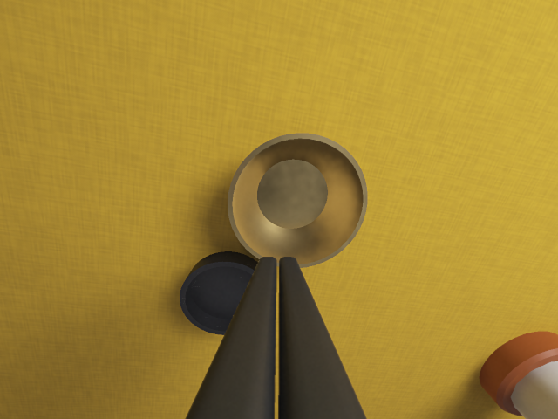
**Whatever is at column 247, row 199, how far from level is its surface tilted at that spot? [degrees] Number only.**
57

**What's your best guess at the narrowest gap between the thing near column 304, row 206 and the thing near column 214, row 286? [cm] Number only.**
1.8

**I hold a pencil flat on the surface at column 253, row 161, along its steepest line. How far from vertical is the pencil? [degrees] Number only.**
20

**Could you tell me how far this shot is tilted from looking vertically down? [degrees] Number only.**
19

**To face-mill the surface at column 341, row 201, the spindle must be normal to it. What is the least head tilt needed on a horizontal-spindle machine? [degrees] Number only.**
32

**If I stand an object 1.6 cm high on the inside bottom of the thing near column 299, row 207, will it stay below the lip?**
Yep

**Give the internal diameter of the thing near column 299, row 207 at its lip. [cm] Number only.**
7.2

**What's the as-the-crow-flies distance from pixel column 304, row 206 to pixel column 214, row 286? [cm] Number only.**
8.8

